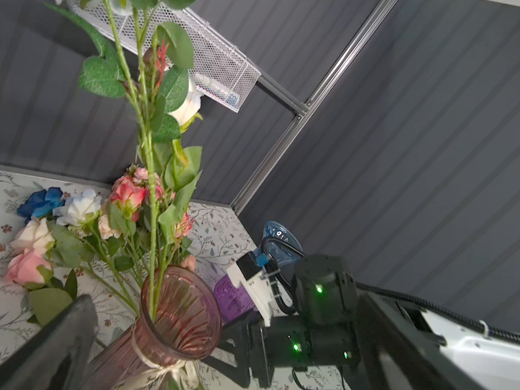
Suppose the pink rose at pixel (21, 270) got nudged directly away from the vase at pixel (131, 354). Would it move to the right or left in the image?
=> left
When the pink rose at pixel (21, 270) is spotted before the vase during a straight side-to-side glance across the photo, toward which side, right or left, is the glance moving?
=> right
